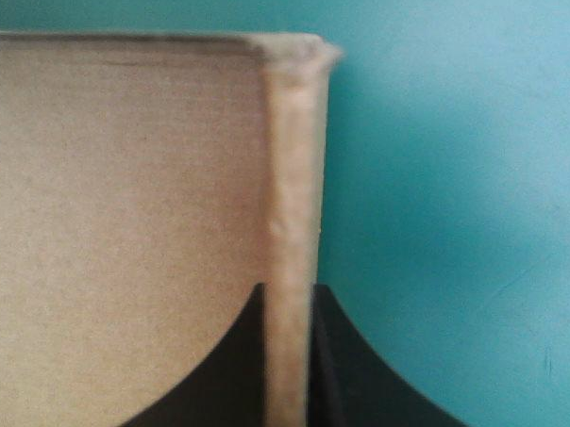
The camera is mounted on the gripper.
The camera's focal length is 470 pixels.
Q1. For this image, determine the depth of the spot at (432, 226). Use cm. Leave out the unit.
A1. 15.9

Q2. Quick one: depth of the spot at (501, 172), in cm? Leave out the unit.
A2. 14.9

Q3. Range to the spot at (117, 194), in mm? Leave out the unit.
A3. 182

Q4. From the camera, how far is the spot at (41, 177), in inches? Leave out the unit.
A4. 7.5

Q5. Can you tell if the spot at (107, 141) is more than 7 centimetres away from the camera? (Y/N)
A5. Y

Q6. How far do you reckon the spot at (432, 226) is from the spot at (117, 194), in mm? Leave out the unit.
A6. 118

